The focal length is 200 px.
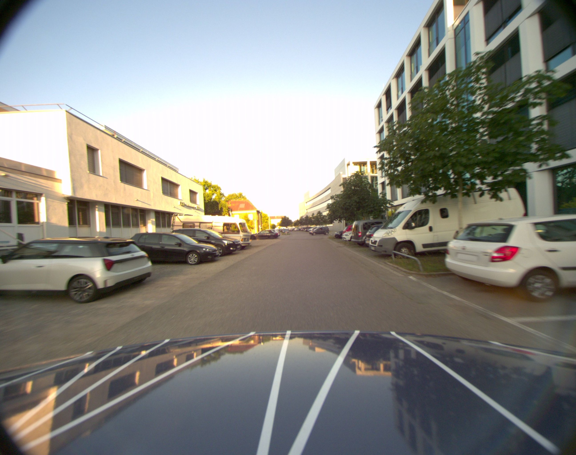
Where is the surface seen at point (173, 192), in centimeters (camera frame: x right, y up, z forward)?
(-1311, 425, 2294)

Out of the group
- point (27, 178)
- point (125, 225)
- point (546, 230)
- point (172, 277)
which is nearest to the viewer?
point (546, 230)

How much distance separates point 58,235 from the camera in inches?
428

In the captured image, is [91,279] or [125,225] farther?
[125,225]

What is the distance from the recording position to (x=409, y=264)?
6675mm

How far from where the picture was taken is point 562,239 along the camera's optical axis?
3664 millimetres

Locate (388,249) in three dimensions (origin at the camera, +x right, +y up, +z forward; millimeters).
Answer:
(4019, -816, 8207)

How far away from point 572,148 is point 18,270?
17.8 meters

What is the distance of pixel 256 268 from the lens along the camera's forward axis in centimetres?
862

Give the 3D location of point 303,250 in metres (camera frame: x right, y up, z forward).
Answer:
(1.02, -1.49, 14.49)

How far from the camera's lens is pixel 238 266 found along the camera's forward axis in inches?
357

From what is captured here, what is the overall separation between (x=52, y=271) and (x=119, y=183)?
42.9 ft

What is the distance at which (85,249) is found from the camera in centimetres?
471

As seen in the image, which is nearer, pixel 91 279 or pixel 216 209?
pixel 91 279

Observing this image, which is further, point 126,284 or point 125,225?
point 125,225

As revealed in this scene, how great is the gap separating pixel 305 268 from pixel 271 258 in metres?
3.25

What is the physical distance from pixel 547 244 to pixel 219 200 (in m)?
42.7

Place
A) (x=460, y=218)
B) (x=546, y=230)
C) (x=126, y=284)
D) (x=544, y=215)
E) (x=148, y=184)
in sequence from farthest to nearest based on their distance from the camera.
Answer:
(x=148, y=184) → (x=544, y=215) → (x=460, y=218) → (x=126, y=284) → (x=546, y=230)

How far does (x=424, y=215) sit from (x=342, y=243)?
10472 mm

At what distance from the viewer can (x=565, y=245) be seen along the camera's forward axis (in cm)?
356

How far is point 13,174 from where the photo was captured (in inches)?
360

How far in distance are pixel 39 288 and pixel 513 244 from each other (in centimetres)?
975

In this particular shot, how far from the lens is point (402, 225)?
8109 millimetres
